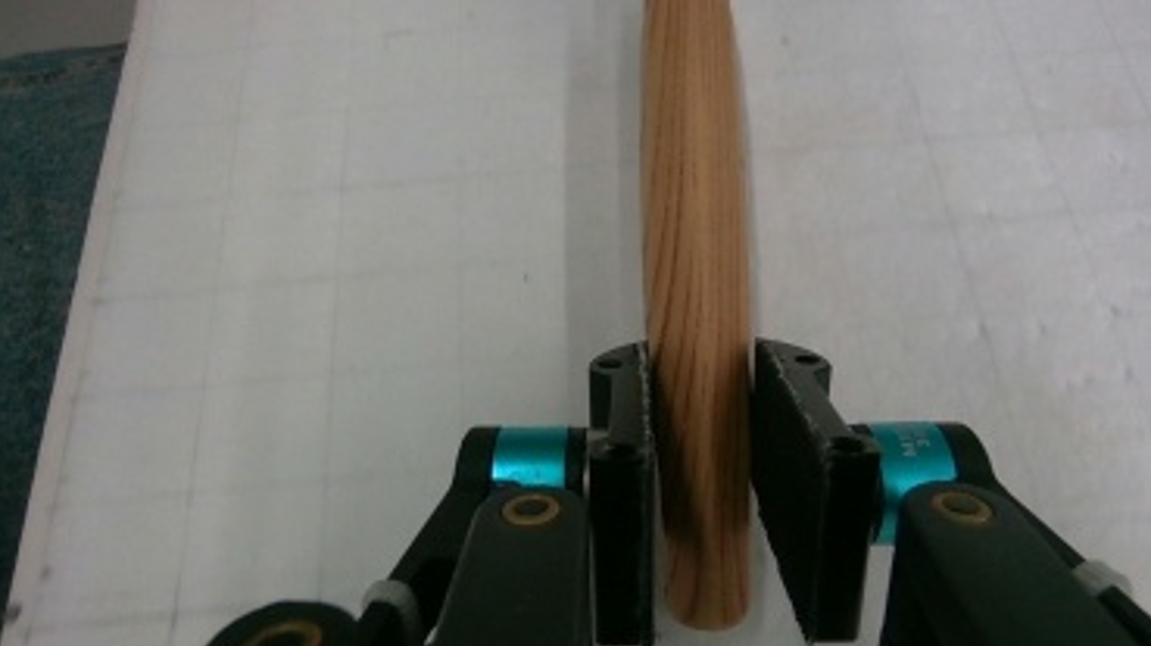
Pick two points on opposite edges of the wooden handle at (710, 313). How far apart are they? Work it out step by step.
Physical size: about 1.4 cm
Edges: (649, 316), (746, 312)
Apparent size = sqrt((746 - 649)^2 + (316 - 312)^2) = 97 px
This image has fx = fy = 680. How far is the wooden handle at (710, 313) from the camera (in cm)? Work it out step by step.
Depth = focal length * physical size / apparent size = 680 * 1.4 / 97 = 9.8 cm
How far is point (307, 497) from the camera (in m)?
0.12
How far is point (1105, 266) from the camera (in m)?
0.13
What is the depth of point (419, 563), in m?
0.06
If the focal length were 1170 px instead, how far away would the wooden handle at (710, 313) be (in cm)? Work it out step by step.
Depth = focal length * physical size / apparent size = 1170 * 1.4 / 97 = 16.9 cm
